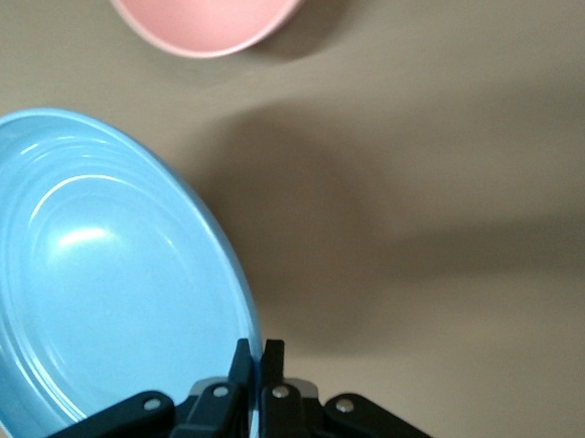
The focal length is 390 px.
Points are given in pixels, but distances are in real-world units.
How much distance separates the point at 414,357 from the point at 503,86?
0.211 metres

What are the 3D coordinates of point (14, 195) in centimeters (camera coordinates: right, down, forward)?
(-15.0, -1.2, 20.6)

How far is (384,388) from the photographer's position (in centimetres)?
33.5

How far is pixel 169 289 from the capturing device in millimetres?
193

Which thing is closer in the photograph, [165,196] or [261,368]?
[261,368]

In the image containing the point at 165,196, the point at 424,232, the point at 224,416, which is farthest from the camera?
the point at 424,232

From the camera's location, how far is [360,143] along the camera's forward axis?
0.884 feet

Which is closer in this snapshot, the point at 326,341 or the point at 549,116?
the point at 549,116

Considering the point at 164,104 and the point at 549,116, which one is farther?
the point at 164,104

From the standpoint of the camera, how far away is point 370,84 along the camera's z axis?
10.01 inches

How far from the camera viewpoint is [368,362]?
0.331 meters

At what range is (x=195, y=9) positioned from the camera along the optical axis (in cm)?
25.6

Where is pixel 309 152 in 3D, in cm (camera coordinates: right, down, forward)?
(1.2, -4.8, 28.2)

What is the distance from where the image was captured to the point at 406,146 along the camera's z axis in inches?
10.28

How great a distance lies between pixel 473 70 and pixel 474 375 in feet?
0.740

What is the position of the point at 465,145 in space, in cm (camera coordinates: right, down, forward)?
(11.1, -4.7, 25.0)

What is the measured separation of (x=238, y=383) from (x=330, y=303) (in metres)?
0.204

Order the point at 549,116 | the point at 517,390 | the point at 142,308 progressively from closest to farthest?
1. the point at 142,308
2. the point at 549,116
3. the point at 517,390

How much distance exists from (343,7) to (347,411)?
231 mm

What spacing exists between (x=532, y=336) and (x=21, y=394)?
0.343 metres

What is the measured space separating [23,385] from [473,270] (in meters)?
0.304

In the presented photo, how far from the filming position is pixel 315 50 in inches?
10.12

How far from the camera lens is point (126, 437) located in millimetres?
97
